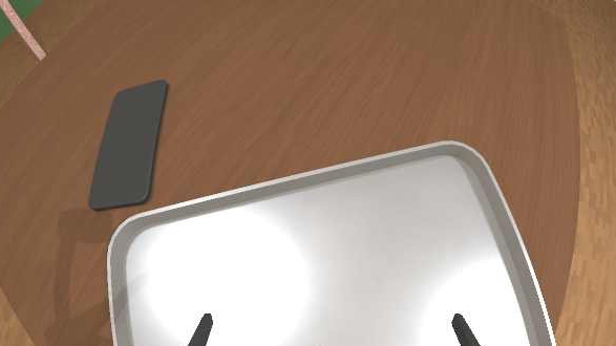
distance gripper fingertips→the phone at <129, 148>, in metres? 0.259
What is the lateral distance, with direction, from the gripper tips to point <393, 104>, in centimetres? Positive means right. +6.6
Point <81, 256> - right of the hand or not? no
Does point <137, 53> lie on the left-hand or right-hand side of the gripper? left
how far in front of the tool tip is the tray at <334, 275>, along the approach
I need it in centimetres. 9.4
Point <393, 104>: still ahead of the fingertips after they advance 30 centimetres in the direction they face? no
